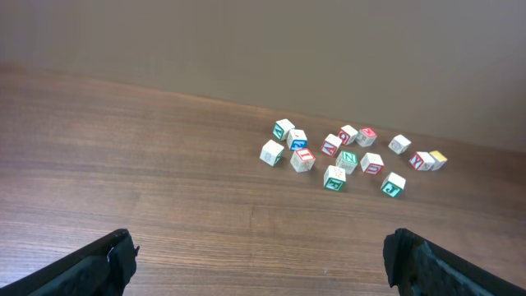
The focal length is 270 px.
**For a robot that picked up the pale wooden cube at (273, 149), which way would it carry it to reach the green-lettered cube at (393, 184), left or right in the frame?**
right

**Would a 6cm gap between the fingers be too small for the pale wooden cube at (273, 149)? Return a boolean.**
False

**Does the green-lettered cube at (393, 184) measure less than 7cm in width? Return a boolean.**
True

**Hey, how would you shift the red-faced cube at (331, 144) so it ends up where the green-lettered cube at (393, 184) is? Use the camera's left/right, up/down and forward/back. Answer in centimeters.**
10.2 to the right, 7.4 down, 4.7 back

